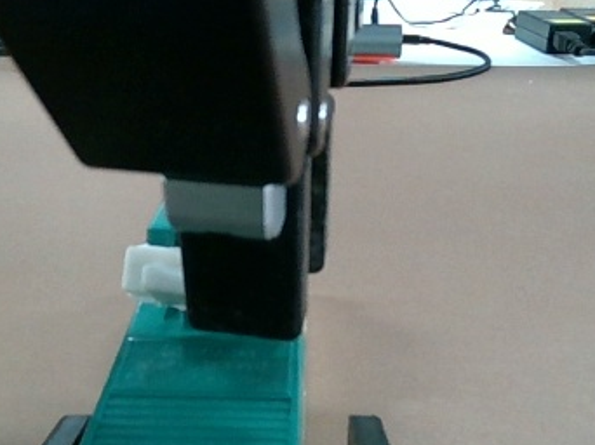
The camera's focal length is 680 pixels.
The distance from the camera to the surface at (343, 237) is 28.5 cm.
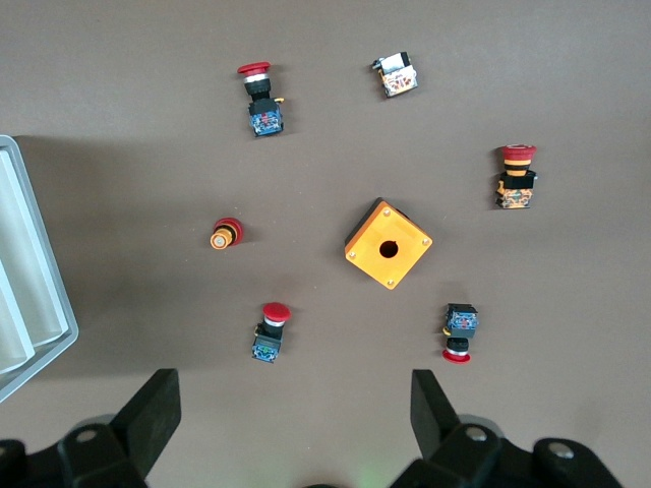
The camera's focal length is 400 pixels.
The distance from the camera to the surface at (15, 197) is 48.0 cm.
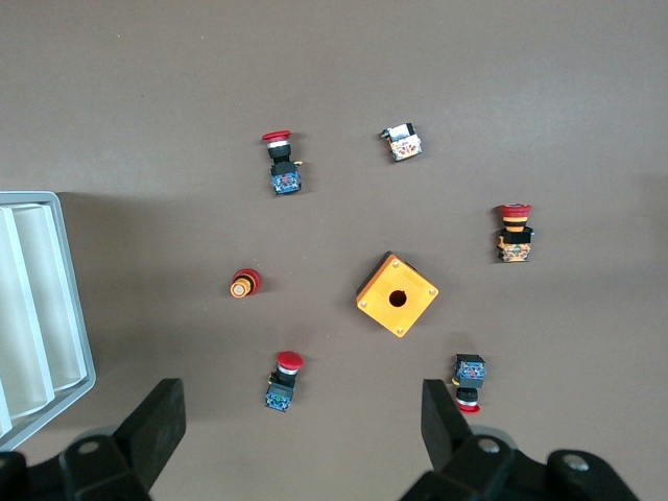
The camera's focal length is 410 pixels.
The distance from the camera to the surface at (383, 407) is 59.5 cm.
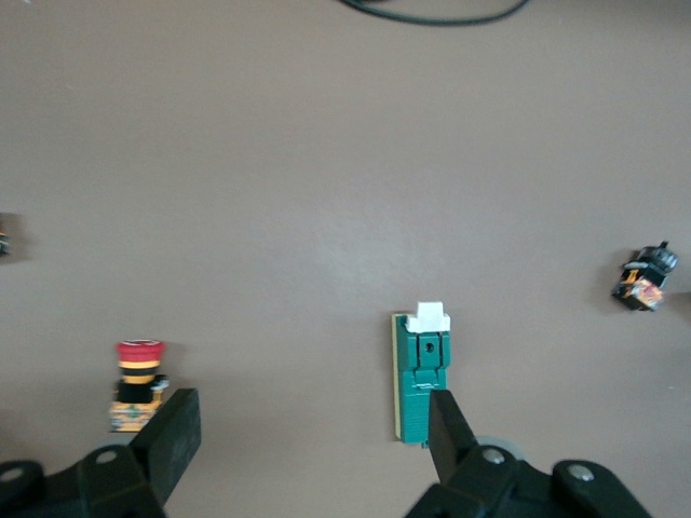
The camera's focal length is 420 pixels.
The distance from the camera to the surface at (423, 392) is 38.7 cm.
